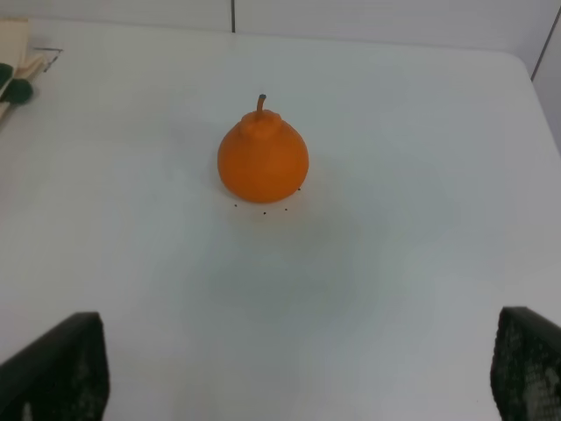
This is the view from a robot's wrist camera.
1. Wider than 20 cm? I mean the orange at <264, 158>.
No.
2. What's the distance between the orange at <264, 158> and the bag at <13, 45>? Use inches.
roughly 14.0 in
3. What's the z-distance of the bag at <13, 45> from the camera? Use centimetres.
That's 61.3 cm.
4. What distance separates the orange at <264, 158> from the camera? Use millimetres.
The camera is 463 mm from the orange at <264, 158>.
